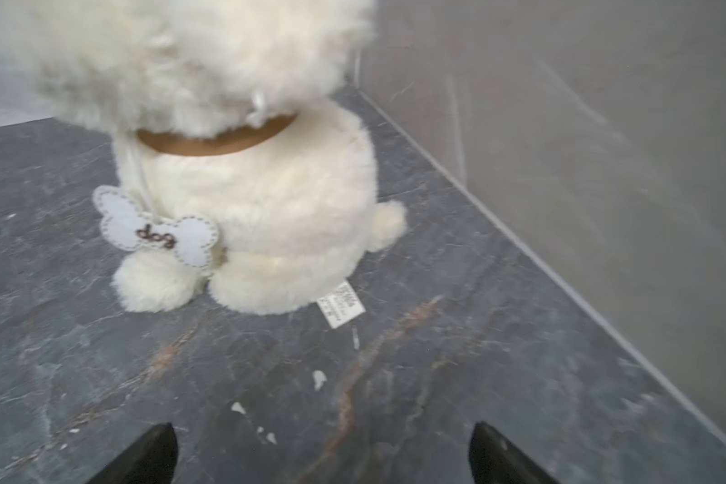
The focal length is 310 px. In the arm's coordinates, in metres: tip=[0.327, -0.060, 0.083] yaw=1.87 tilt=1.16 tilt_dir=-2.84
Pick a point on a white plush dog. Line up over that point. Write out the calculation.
White plush dog: at (163, 35)
Going straight down, the gripper lands at: (331, 476)
Gap right in the picture ≈ -0.050 m
Gap up in the picture ≈ 0.079 m
Picture right, in the arm's axes = (cos(yaw), sin(yaw)) = (cos(1.87), sin(1.87)) = (-0.295, 0.956)
Picture up, in the arm's axes = (-sin(yaw), cos(yaw)) = (-0.956, -0.295)
Move = gap right · picture right + gap up · picture up = -0.050 · (-0.295, 0.956) + 0.079 · (-0.956, -0.295) = (-0.061, -0.071) m
Target = tip + move = (0.327, -0.060) + (-0.061, -0.071) = (0.266, -0.131) m
Distance to move = √((-0.061)² + (-0.071)²) = 0.094 m
Lined up before the move (within 0.02 m)? 0.094 ≥ 0.02, so no
